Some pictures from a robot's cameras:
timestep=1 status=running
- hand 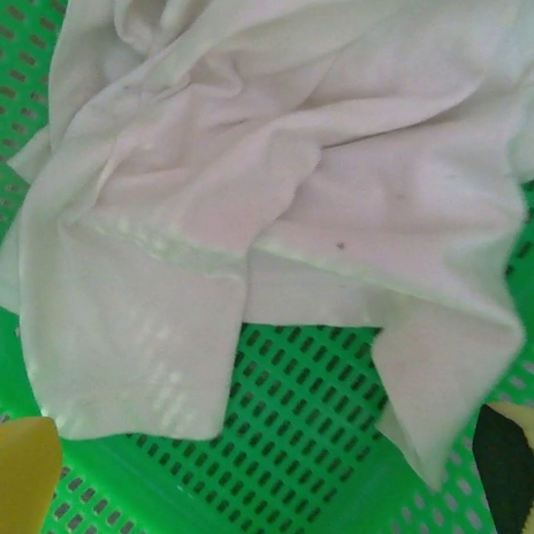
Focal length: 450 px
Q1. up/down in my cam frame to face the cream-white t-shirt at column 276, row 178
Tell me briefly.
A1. Up, in the image.

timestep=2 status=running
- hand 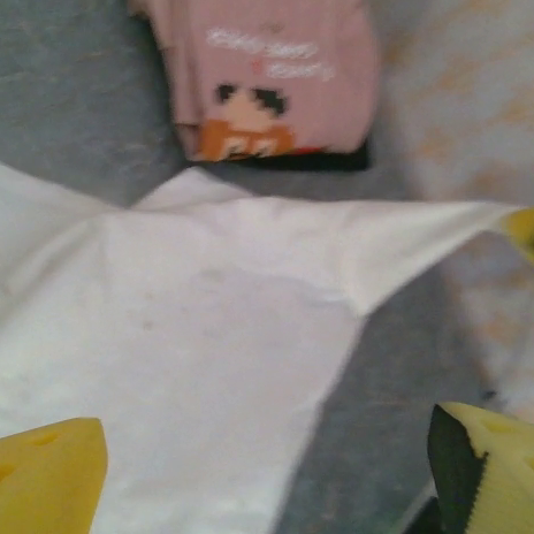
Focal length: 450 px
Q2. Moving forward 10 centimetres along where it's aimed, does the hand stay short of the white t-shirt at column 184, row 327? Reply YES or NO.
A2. YES

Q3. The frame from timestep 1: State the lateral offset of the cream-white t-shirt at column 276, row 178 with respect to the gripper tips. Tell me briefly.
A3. Maybe 0.3 centimetres right.

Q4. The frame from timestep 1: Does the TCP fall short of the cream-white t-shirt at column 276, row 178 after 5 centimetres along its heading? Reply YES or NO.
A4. YES

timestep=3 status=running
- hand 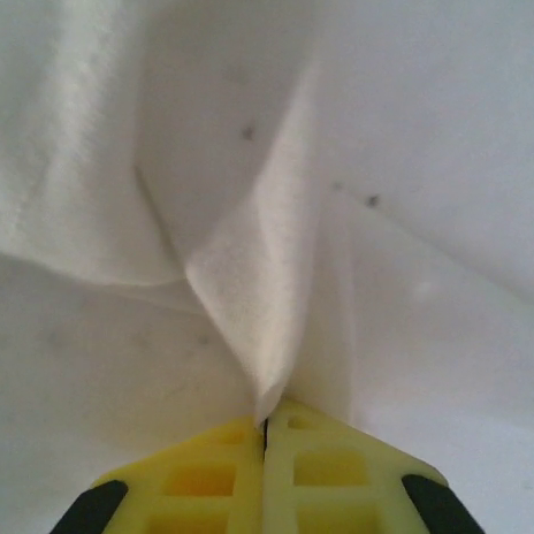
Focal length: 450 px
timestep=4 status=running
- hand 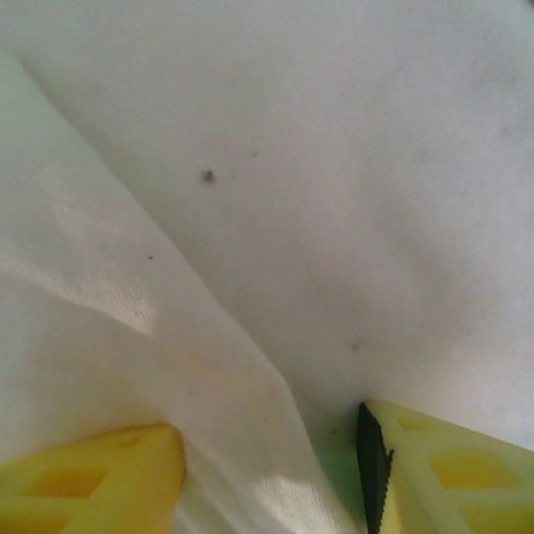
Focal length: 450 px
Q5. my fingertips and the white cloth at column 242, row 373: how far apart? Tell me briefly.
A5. roughly 1.8 centimetres

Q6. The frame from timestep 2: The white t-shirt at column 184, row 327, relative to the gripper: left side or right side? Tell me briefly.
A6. The white t-shirt at column 184, row 327? left.

